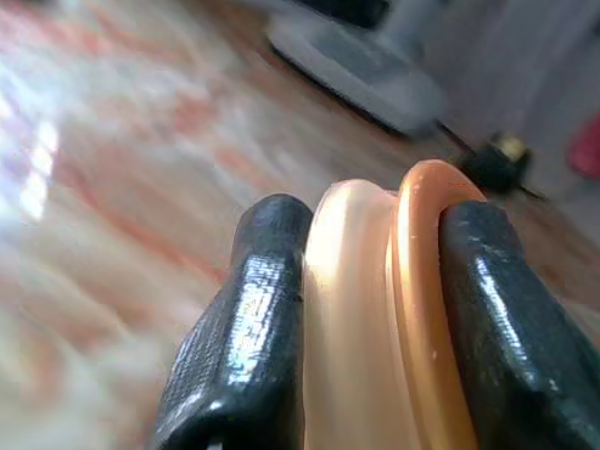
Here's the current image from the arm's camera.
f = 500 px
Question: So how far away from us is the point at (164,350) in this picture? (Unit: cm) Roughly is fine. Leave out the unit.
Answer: 20

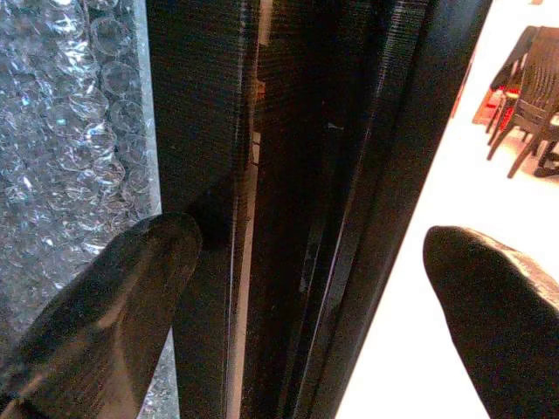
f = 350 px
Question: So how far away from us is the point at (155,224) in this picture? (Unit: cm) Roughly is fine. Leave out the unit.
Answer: 8

